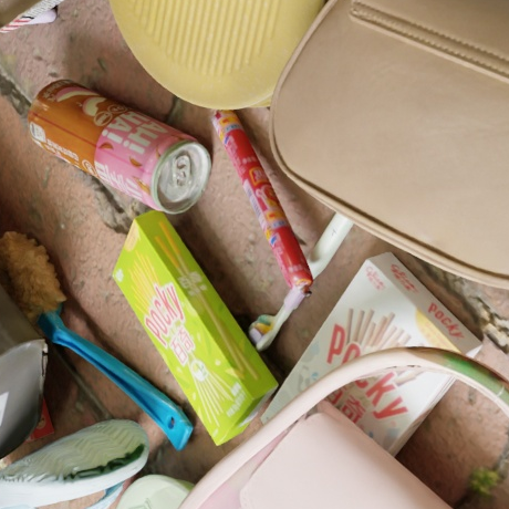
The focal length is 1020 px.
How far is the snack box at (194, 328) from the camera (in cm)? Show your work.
Endpoints: (128, 232), (252, 419)
Physical span ≈ 16.1 cm
Apparent span = √((252 − 128)² + (419 − 232)²) = 224 px
Depth = focal length × physical span ÷ apparent span = 1020 × 16.1 ÷ 224 = 73.3 cm
